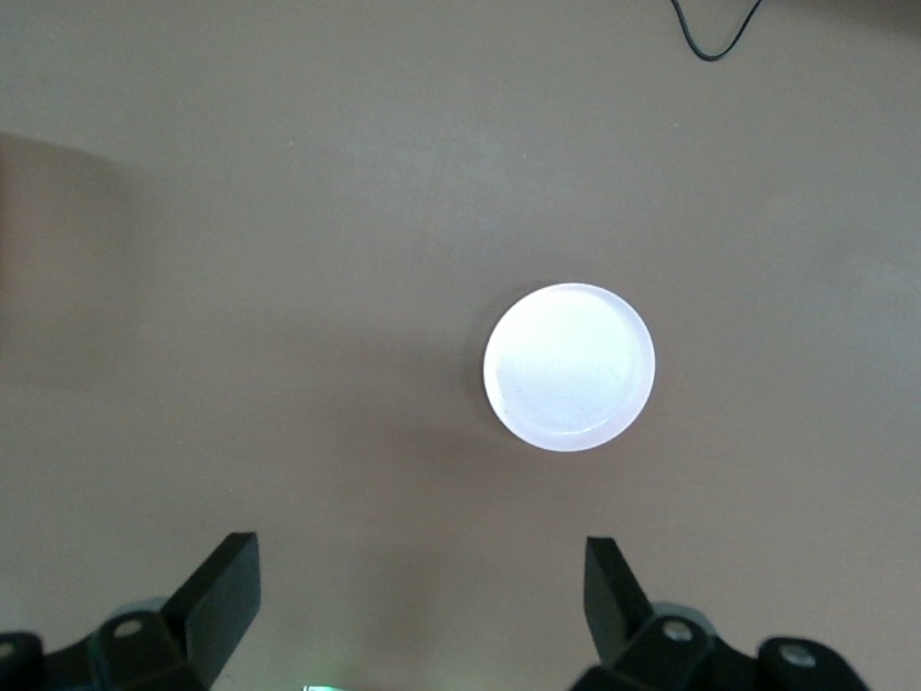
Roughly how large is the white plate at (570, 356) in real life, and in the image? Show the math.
Actual size ≈ 18.2 cm
Opposite edges: (484, 367), (654, 367)
Apparent size = 654 - 484 = 170 px
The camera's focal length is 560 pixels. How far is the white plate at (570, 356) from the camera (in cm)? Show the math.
Distance = focal length · actual size / apparent size = 560 · 18.2 / 170 = 60.0 cm
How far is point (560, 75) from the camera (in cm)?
56.2
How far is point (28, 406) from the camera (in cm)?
61.8
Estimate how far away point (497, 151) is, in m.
0.575
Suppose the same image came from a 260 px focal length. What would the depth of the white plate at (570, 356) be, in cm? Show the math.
Distance = focal length · actual size / apparent size = 260 · 18.2 / 170 = 27.8 cm
